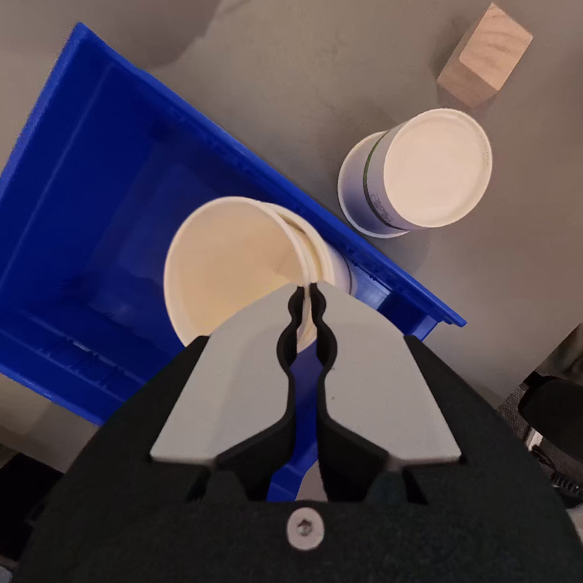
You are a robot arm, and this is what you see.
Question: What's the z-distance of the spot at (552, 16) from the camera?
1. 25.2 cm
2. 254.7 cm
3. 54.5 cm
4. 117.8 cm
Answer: 1

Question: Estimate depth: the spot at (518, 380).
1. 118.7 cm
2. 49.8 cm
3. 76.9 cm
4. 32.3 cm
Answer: 4

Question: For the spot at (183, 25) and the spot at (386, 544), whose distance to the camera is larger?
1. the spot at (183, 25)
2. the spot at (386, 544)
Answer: 1

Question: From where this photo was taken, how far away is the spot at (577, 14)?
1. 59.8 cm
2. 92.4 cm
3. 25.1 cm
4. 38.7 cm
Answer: 3

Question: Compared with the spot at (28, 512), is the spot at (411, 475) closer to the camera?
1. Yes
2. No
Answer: 1

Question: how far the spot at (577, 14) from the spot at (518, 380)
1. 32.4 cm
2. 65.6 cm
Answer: 1

